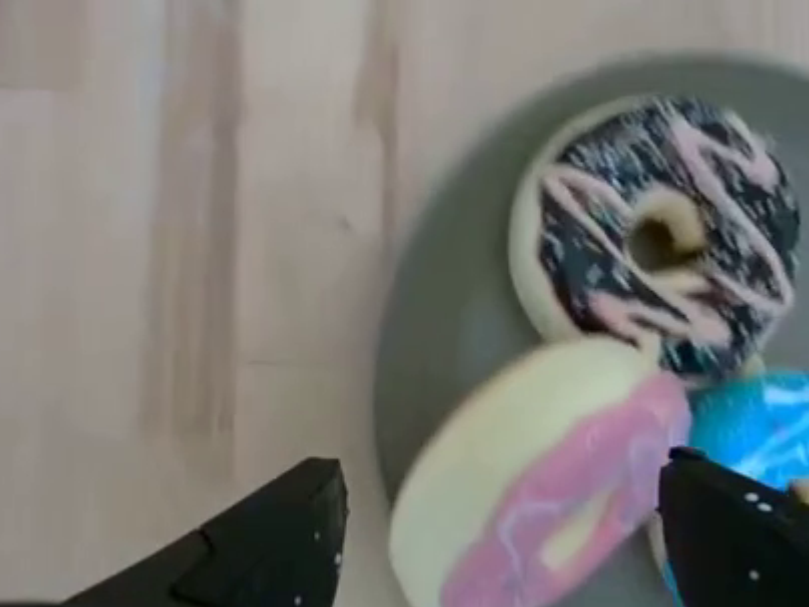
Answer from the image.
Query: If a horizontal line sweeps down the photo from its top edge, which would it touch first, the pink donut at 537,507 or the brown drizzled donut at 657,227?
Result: the brown drizzled donut
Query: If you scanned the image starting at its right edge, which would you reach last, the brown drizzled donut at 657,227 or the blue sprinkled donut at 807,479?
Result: the brown drizzled donut
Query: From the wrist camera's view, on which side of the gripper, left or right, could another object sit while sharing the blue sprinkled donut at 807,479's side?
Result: right
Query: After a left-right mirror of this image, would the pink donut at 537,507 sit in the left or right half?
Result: left
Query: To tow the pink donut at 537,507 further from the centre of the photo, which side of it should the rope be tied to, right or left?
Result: right
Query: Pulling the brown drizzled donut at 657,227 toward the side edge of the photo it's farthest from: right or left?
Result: left
